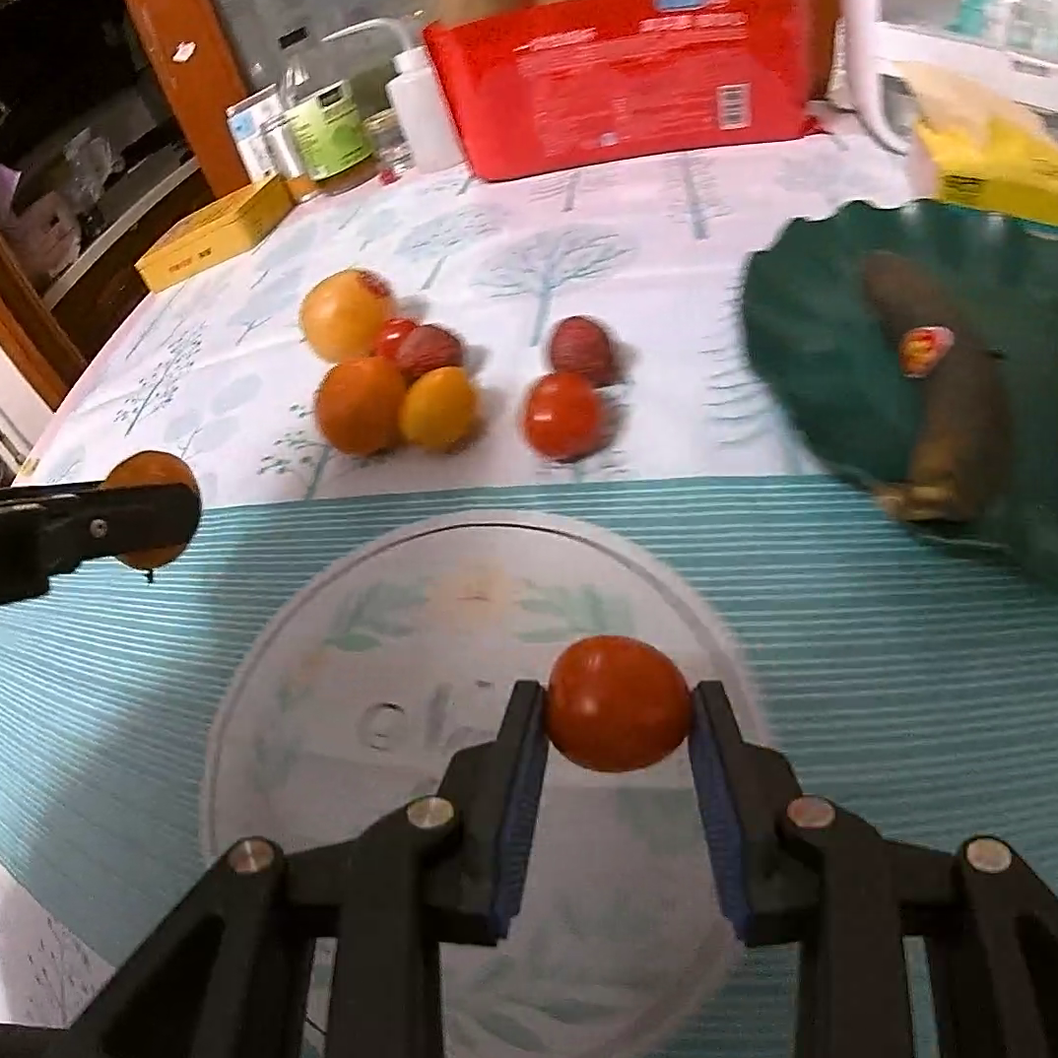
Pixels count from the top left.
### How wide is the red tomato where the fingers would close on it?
Approx. 0.028 meters

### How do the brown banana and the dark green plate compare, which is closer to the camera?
The brown banana

